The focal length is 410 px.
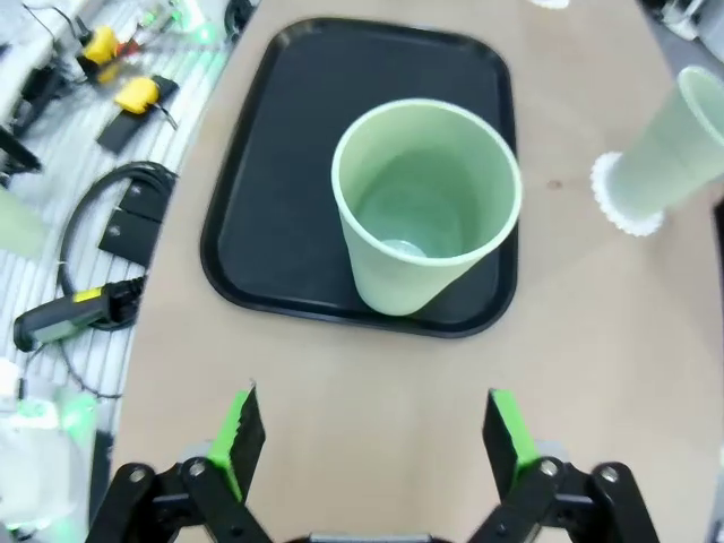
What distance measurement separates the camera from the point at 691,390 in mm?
307

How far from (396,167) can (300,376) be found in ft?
0.56

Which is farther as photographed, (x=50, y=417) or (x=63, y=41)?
(x=63, y=41)

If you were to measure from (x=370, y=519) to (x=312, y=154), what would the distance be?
0.31 meters

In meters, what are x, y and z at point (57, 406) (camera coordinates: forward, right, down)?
(0.409, -0.399, 0.161)

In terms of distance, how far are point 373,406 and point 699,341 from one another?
343mm

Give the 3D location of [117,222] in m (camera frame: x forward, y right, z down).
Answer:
(0.483, -0.335, -0.082)

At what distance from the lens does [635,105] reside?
401 mm

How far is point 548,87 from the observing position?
0.40 metres

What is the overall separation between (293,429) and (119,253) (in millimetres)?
353

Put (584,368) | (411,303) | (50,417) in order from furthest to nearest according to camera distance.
(50,417) > (584,368) > (411,303)

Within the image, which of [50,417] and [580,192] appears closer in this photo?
[580,192]

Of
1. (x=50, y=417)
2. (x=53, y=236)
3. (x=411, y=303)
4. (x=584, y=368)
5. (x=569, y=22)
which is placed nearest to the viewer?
(x=411, y=303)

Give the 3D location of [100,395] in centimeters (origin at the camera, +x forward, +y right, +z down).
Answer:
(43.4, -33.7, 14.3)

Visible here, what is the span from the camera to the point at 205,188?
348 mm

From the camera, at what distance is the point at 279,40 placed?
0.39 m

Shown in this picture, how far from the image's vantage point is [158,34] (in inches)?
21.54

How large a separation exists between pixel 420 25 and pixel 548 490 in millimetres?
491

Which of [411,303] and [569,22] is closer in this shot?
[411,303]

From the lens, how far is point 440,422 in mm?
301

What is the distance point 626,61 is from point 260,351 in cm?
58.1

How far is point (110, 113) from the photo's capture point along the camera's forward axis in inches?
21.48

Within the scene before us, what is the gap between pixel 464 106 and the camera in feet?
1.25
